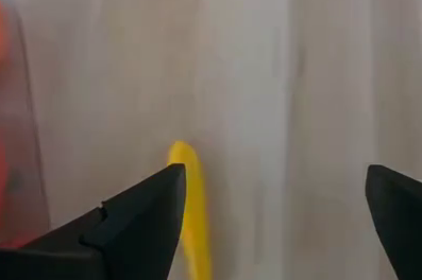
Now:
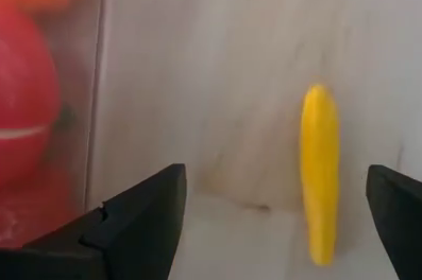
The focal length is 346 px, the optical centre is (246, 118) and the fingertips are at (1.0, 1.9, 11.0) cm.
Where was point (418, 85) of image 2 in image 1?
[265, 134]
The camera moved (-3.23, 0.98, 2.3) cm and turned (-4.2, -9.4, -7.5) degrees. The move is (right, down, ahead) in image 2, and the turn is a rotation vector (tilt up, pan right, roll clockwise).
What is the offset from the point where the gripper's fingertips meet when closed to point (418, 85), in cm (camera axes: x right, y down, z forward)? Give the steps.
Same point in image 1: (265, 134)
Lens distortion: small
Corrected for the turn = (265, 134) rotated by (4.2, 9.4, 7.5) degrees = (322, 115)
Parallax in x = 322 - 418 = -96 px
Pixels from centre = 322 - 246 = 76 px
Depth = (focal length × move right - pixels from centre × move ahead) / parallax = (346 × (-3.23) - 76 × 2.3) / (-96) = (-1117.58 - 174.8) / (-96) = -1292.38 / (-96) = 13.5 cm
Right of the camera = (x - centre x) × depth / focal length = (418 - 246) × 13.5 / 346 = 6.7 cm
Down from the camera = (y - centre y) × depth / focal length = (85 - 118) × 13.5 / 346 = -1.3 cm
From the fingertips = (right, down, depth) - fingertips = (6.7, -1.3, 13.5) - (1.0, 1.9, 11.0) = (5.7, -3.2, 2.5) cm
Between the fingers? no
